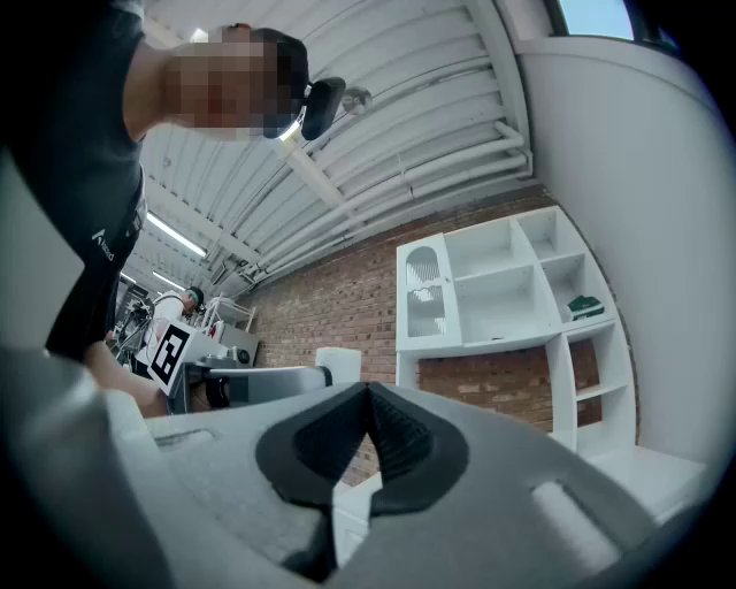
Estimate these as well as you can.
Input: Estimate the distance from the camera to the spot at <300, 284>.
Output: 2.32 m.
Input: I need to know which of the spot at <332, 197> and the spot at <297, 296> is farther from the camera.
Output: The spot at <297, 296>.
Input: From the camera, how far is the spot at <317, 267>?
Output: 2.28 m.
